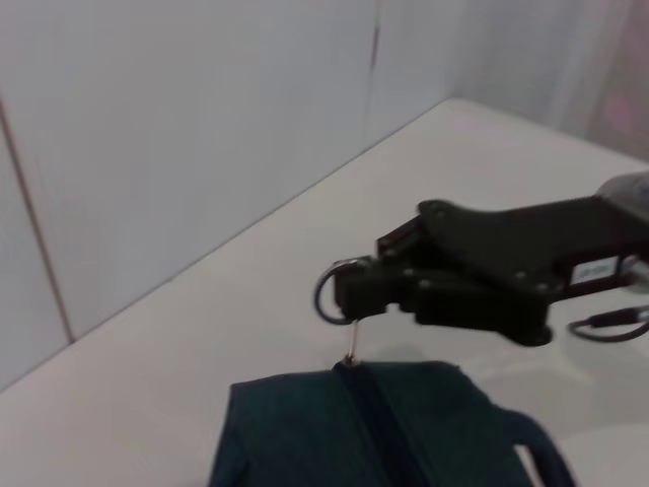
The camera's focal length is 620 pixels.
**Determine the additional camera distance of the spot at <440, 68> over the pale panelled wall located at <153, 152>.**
Approx. 32.6 cm

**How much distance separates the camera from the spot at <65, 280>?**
Approx. 44.0 cm

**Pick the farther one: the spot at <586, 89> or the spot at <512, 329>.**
The spot at <586, 89>

